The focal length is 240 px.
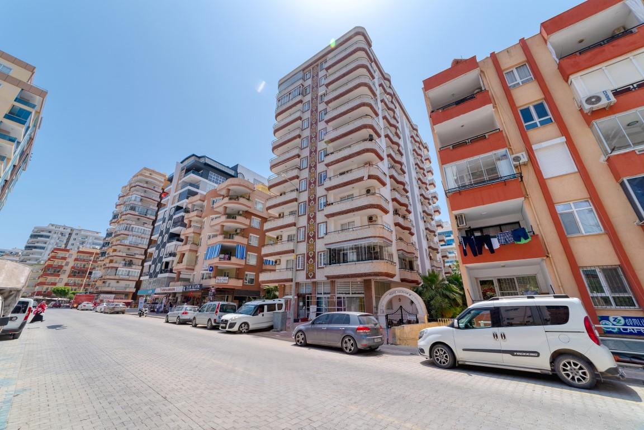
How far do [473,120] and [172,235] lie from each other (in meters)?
49.2

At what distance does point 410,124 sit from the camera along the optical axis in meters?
44.6

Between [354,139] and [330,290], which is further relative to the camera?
[354,139]

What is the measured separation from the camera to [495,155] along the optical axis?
14156 millimetres

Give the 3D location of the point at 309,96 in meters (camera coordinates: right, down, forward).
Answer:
(-1.74, -16.46, 33.53)

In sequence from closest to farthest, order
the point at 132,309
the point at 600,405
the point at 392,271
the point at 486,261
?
the point at 600,405 → the point at 486,261 → the point at 392,271 → the point at 132,309

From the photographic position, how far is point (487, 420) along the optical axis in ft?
13.7

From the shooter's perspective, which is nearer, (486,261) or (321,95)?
(486,261)

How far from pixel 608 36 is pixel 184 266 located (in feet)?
161

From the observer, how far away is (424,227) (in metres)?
35.6

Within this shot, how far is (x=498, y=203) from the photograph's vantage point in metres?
13.2

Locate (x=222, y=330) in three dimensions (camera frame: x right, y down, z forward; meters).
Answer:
(-7.28, 8.42, 17.66)

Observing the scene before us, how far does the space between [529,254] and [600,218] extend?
10.7ft

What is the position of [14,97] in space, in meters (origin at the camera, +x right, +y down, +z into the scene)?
(-34.71, -13.21, 27.30)

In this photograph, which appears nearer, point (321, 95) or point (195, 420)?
point (195, 420)

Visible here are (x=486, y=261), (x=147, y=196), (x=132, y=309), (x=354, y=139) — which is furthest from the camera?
(x=147, y=196)

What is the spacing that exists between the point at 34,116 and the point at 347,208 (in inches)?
1632

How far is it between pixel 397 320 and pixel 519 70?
758 inches

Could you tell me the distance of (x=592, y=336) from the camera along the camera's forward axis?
5.94 m

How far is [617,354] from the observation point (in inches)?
324

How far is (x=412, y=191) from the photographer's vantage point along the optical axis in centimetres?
3409

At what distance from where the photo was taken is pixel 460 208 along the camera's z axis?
46.2ft

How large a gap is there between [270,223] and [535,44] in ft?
88.9
